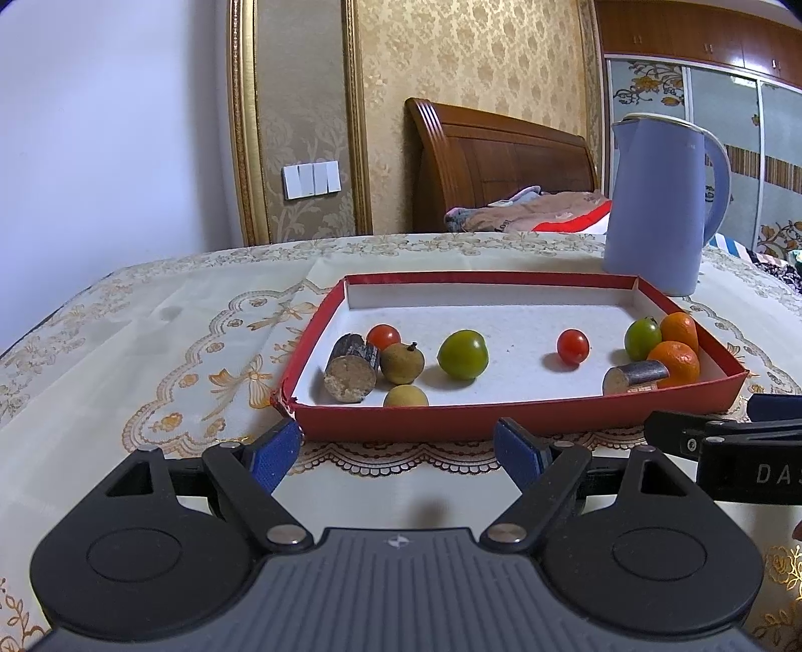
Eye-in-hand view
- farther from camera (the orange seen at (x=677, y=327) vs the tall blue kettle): The tall blue kettle.
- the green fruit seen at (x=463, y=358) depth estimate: 247mm.
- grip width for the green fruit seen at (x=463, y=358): 34mm.
